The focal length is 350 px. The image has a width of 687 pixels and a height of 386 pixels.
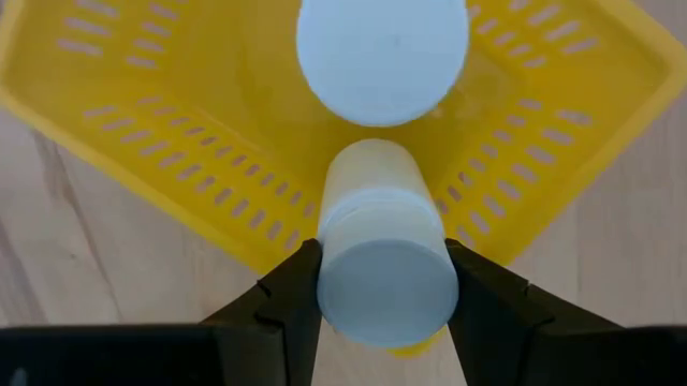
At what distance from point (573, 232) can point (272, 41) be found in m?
0.139

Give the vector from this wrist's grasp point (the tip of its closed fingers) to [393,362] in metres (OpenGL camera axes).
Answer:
(0.013, -0.062, -0.056)

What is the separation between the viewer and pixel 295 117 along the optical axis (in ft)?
0.446

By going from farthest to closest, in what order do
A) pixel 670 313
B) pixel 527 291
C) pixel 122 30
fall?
pixel 670 313
pixel 122 30
pixel 527 291

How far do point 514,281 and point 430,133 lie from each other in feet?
0.238

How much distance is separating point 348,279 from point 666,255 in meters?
0.140

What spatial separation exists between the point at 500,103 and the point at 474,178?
29 millimetres

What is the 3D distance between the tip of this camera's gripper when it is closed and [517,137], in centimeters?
6.4

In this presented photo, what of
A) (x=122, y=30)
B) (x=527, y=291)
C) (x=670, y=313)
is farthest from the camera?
(x=670, y=313)

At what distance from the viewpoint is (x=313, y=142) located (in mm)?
138

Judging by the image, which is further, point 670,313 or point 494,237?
point 670,313

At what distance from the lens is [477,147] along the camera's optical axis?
0.132 m

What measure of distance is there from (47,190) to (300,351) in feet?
0.513

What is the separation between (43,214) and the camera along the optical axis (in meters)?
0.161

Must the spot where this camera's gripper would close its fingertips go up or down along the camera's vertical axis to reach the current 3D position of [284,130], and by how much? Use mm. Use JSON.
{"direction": "up", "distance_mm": 44}

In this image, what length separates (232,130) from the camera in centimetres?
14.0

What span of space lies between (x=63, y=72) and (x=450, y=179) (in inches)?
5.18

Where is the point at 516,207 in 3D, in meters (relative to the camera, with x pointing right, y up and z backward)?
(0.055, -0.004, -0.110)

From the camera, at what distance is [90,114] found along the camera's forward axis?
102 millimetres

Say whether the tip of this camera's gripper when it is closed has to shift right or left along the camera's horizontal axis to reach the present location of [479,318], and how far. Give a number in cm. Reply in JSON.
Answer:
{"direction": "right", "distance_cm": 1.9}

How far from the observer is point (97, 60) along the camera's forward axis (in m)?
0.108

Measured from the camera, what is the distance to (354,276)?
78mm

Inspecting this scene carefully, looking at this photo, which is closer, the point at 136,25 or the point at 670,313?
the point at 136,25

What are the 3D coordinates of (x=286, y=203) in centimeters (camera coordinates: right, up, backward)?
(-2.3, -0.4, -13.4)

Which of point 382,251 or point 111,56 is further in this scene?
point 111,56

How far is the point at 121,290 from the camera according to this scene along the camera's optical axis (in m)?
0.169

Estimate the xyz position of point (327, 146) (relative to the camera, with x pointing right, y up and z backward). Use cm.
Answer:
(-0.7, 1.9, -13.8)
